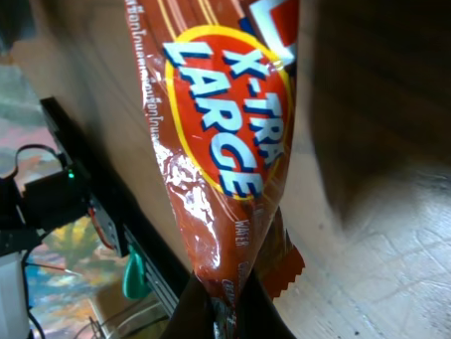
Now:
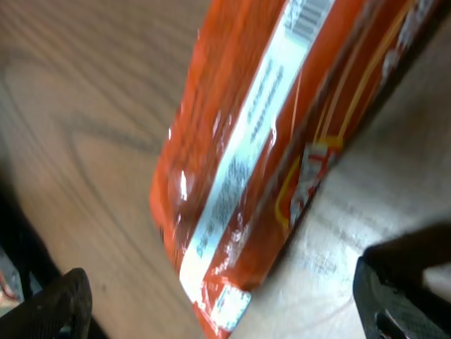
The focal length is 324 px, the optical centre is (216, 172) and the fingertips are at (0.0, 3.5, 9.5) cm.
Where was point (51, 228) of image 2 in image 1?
[140, 181]
